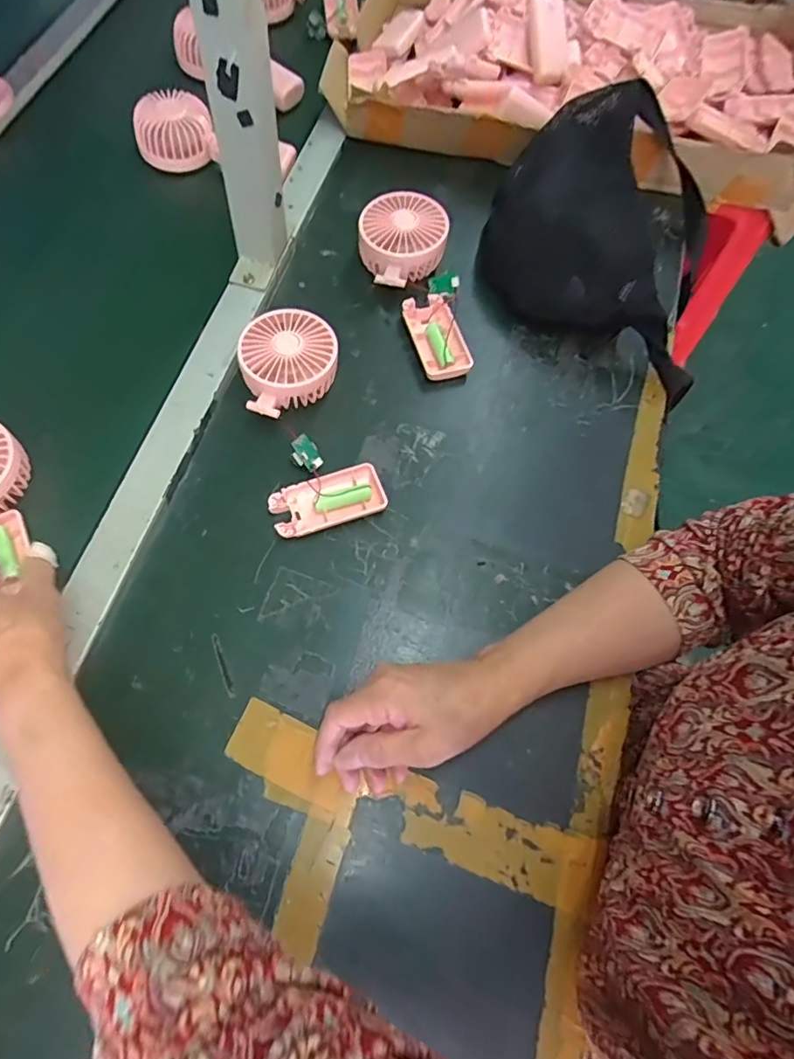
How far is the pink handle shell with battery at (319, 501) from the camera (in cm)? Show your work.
Edges: (271, 513), (380, 480)
True span ≈ 9.6 cm
Span in pixels = √((380 - 271)² + (513 - 480)²) = 114 px
Focal length ≈ 530 px
Depth = focal length × true span / span in pixels = 530 × 9.6 / 114 = 44.6 cm
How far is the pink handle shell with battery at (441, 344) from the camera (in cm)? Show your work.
Edges: (411, 297), (445, 381)
True span ≈ 8.7 cm
Span in pixels = √((445 - 411)² + (381 - 297)²) = 91 px
Depth = focal length × true span / span in pixels = 530 × 8.7 / 91 = 50.7 cm
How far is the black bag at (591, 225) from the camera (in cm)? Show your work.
Edges: (668, 127), (668, 411)
True span ≈ 27.1 cm
Span in pixels = 411 - 127 = 284 px
Depth = focal length × true span / span in pixels = 530 × 27.1 / 284 = 50.6 cm
